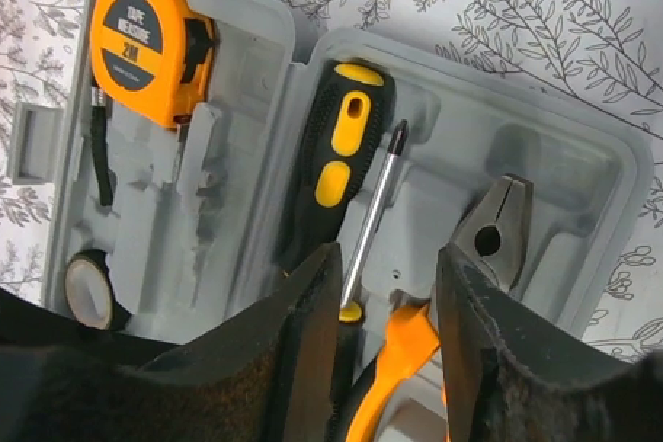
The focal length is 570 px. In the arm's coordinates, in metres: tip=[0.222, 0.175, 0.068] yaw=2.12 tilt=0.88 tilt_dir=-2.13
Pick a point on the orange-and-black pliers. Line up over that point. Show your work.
Orange-and-black pliers: pixel (490, 234)
Where the gripper would land: (460, 226)
Gap right in the picture ≈ 0.011 m
Gap up in the picture ≈ -0.001 m
Picture right, in the arm's axes = (cos(yaw), sin(yaw)) = (cos(2.12), sin(2.12)) = (-0.522, 0.853)
Picture up, in the arm's axes = (-sin(yaw), cos(yaw)) = (-0.853, -0.522)
Move = gap right × picture right + gap up × picture up = 0.011 × (-0.522, 0.853) + (-0.001) × (-0.853, -0.522) = (-0.005, 0.010) m
New position = tip + move = (0.222, 0.175) + (-0.005, 0.010) = (0.217, 0.185) m
Distance to move = √((-0.005)² + 0.010²) = 0.011 m
Already lined up (within 0.02 m)? 0.011 < 0.02, so yes
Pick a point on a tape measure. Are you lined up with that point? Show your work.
Tape measure: pixel (150, 42)
Where the gripper would land: (460, 226)
Gap right in the picture ≈ -0.135 m
Gap up in the picture ≈ 0.069 m
Picture right, in the arm's axes = (cos(yaw), sin(yaw)) = (cos(2.12), sin(2.12)) = (-0.522, 0.853)
Picture up, in the arm's axes = (-sin(yaw), cos(yaw)) = (-0.853, -0.522)
Move = gap right × picture right + gap up × picture up = -0.135 × (-0.522, 0.853) + 0.069 × (-0.853, -0.522) = (0.012, -0.151) m
New position = tip + move = (0.222, 0.175) + (0.012, -0.151) = (0.234, 0.024) m
Distance to move = √(0.012² + (-0.151)²) = 0.151 m
Lined up (within 0.02 m)? 0.151 ≥ 0.02, so no
